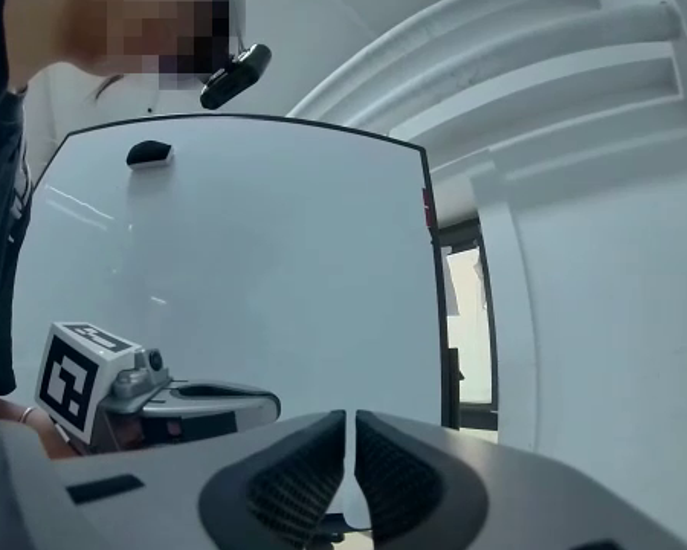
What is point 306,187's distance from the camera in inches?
20.03

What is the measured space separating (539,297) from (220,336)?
83.1 cm

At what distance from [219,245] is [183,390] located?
0.314 m

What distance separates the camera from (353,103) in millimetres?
810

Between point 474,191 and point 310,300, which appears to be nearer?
point 310,300

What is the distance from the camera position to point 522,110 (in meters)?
0.686

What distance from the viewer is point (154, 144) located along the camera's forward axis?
43.8cm

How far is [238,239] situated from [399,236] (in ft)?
1.116

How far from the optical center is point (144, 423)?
120mm

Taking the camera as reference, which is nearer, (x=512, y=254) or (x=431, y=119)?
(x=512, y=254)

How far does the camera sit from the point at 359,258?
0.472 m

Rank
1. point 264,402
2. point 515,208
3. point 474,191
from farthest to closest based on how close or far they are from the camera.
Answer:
point 474,191, point 515,208, point 264,402

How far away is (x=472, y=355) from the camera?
89.5cm

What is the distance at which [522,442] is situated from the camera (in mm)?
454

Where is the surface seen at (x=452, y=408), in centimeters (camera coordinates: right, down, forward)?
(22.2, 26.7, 39.4)

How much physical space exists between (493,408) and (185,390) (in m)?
1.071

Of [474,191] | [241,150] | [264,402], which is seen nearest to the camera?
[264,402]

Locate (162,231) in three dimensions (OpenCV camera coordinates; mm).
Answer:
(-374, -97, 409)

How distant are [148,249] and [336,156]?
47.8 centimetres

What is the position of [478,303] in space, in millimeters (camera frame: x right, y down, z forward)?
(597, 116, 928)

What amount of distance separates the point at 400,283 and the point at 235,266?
0.329 meters

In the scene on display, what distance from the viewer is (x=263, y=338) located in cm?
38.3
